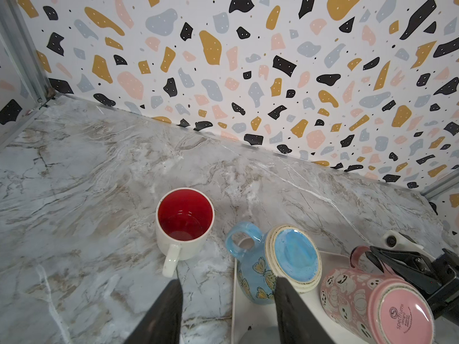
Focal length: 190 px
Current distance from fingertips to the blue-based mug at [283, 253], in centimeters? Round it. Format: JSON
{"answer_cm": 17}
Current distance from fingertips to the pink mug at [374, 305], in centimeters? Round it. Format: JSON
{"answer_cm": 22}
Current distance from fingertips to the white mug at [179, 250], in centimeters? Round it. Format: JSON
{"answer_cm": 18}
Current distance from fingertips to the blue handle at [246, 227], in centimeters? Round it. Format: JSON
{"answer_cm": 18}
